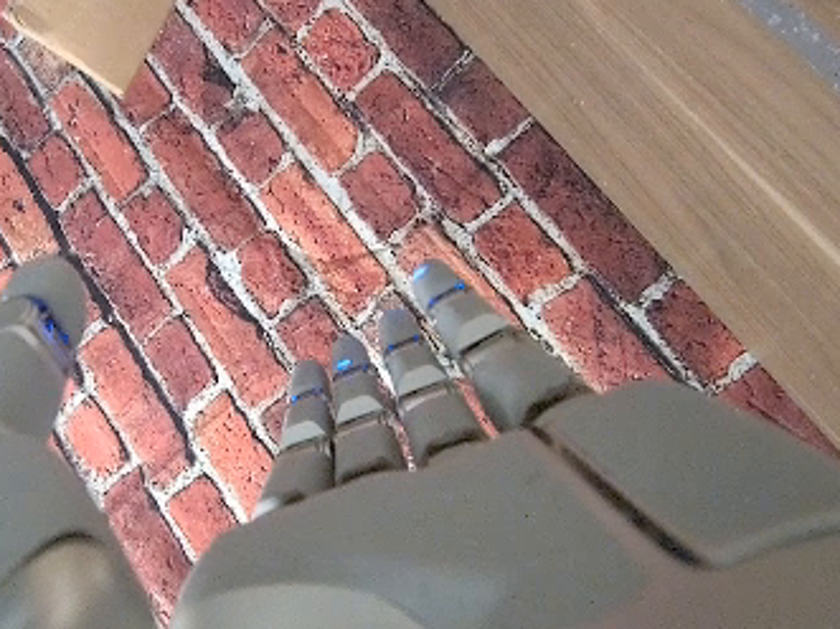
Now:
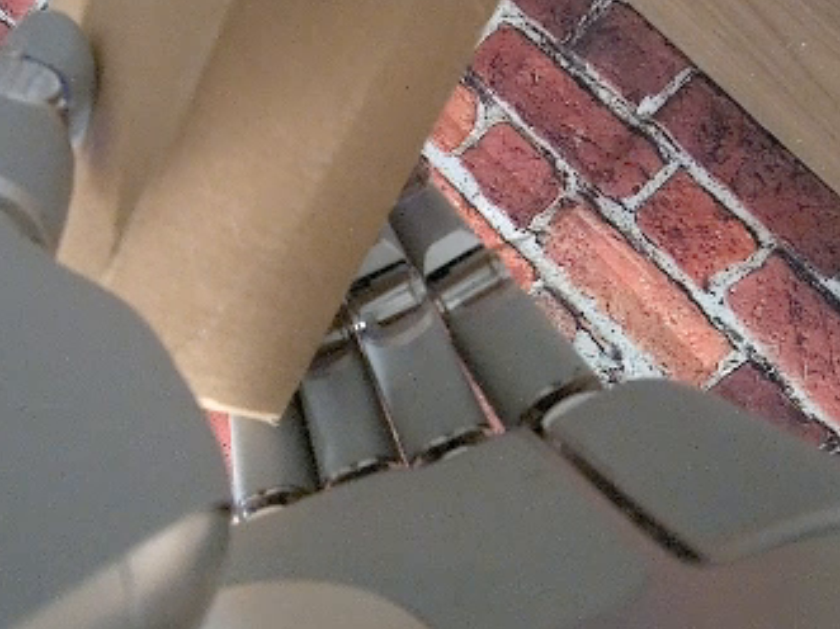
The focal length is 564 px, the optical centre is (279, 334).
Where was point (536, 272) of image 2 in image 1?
[389, 278]
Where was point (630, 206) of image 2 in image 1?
[470, 229]
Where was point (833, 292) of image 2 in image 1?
[631, 316]
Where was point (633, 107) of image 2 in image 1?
[481, 147]
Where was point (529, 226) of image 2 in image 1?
[388, 240]
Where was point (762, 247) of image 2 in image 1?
[574, 272]
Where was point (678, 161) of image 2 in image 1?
[513, 194]
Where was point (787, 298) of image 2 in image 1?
[593, 317]
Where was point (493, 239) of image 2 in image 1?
[359, 248]
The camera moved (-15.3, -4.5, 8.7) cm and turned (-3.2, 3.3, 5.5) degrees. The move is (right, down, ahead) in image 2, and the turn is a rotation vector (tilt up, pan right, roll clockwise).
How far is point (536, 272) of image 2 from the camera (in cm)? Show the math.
Same point in image 1: (389, 278)
Lens distortion: small
With the camera's turn undone = (389, 278) rotated by (3.2, -3.3, -5.5) degrees = (349, 238)
Parallax in x = 349 - 536 = -187 px
Pixels from centre = 349 - 279 = 70 px
Depth = (focal length * move right - pixels from centre * move ahead) / parallax = (564 * (-15.3) - 70 * 8.7) / (-187) = (-8629.2 - 609) / (-187) = -9238.2 / (-187) = 49.4 cm
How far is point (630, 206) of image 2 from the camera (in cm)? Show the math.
Same point in image 1: (470, 229)
Lens distortion: small, but non-square pixels can throw off triangulation
Depth by eye ≈ 48.4 cm
